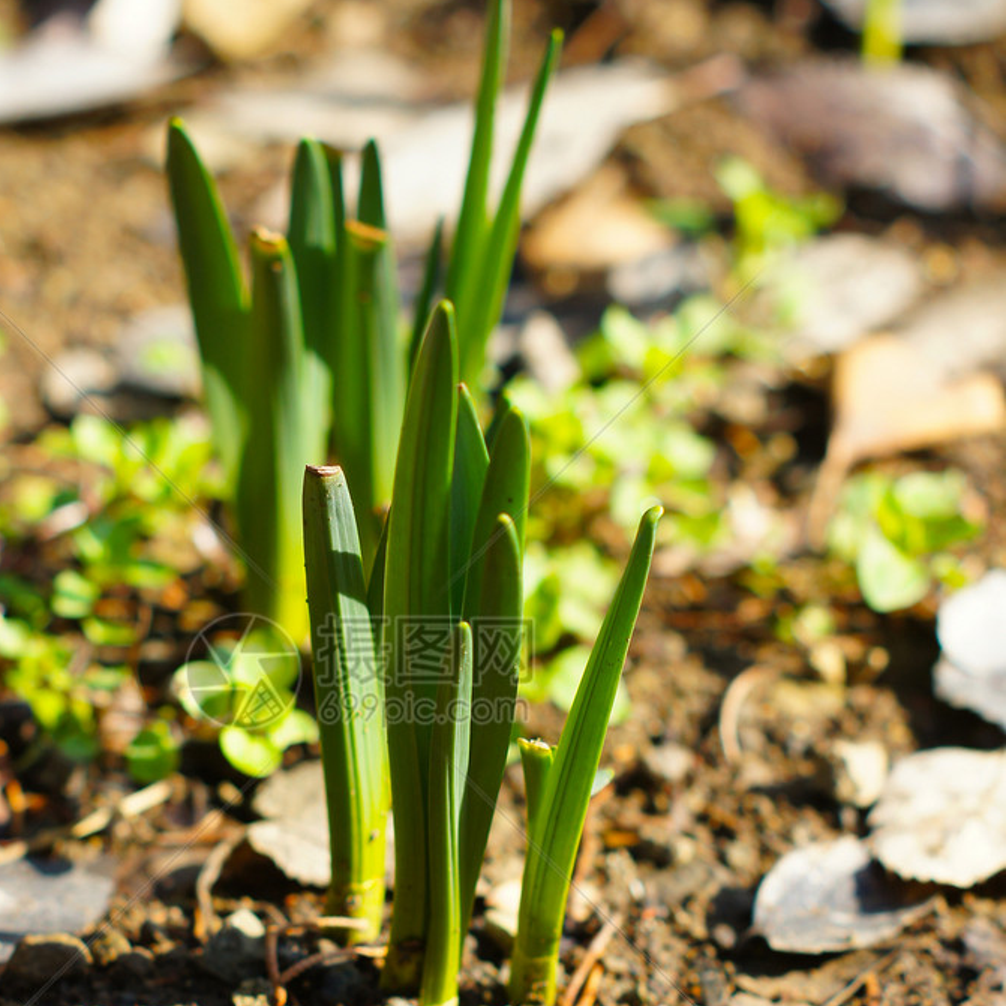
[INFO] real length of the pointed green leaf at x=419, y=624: 105 millimeters.
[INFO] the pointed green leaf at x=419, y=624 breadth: 10 millimeters.
